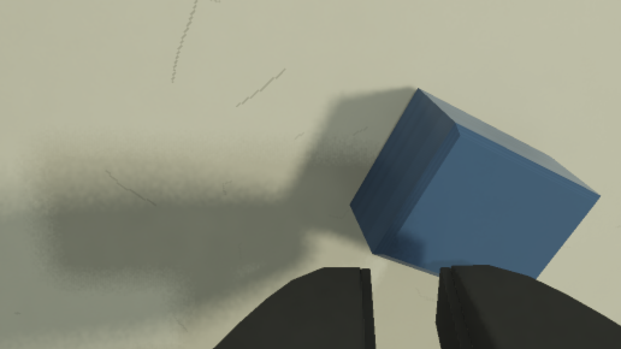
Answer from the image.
In the left-right direction, how far is the block at (466, 195) from the fingers in m? Number only. Count left as positive. -0.012
is point (94, 250) on the gripper's right side
True or false? False
If the gripper were to line up with point (167, 282), would it shift left or right? left
Approach-axis distance from fingertips to the block at (466, 195), please. Answer in m. Number only. 0.010
Looking down the gripper's axis, how far ahead of the tips is point (94, 250) in m? Number only. 0.016
Robot, how far forward along the approach axis is point (167, 282) from your fingertips in m? Number only. 0.019
